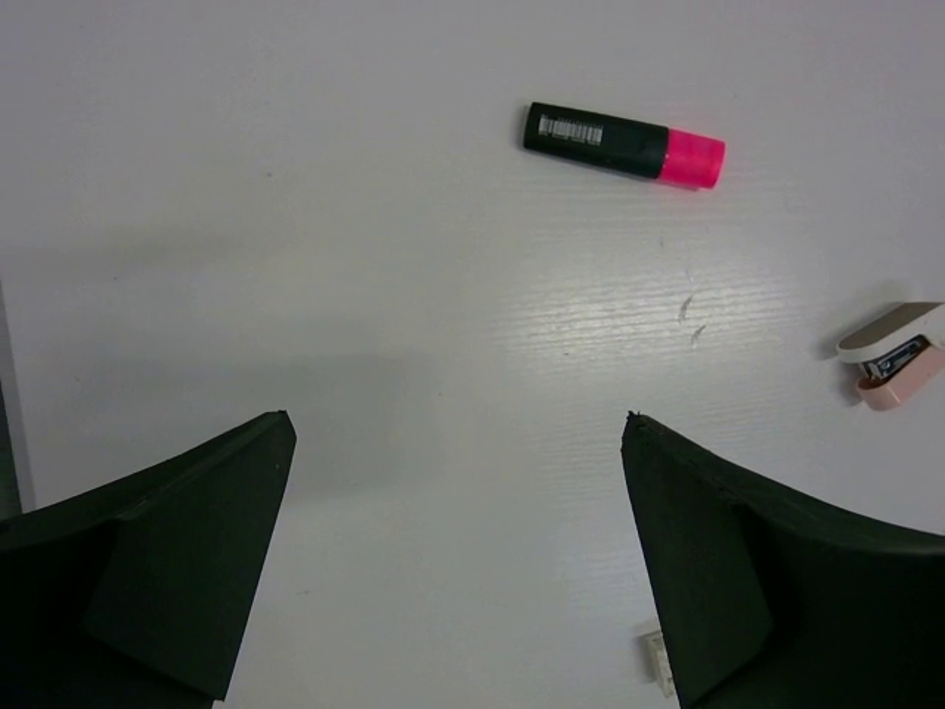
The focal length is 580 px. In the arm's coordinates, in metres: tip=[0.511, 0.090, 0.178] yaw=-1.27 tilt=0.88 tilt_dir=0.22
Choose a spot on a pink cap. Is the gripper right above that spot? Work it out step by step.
Pink cap: pixel (694, 161)
Where the gripper would land: (435, 390)
Error right in the picture ≈ 0.134 m
Error up in the picture ≈ 0.118 m
Picture right, in the arm's axes = (cos(yaw), sin(yaw)) = (cos(-1.27), sin(-1.27)) = (0.296, -0.955)
Picture up, in the arm's axes = (-sin(yaw), cos(yaw)) = (0.955, 0.296)
Move = error right · picture right + error up · picture up = 0.134 · (0.296, -0.955) + 0.118 · (0.955, 0.296) = (0.152, -0.093) m
Goal = tip + move = (0.511, 0.090) + (0.152, -0.093) = (0.663, -0.003) m
Distance to move = √(0.152² + (-0.093)²) = 0.178 m
Lined up (within 0.02 m)? 0.178 ≥ 0.02, so no
